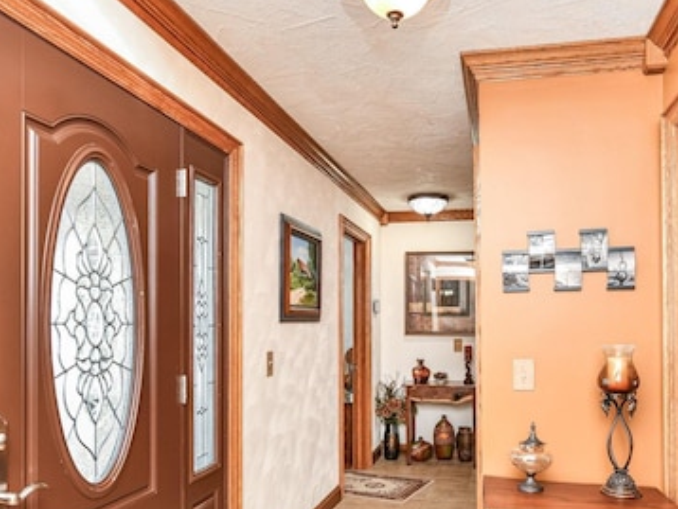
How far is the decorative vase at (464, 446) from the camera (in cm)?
600.8
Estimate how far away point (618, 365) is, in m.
2.406
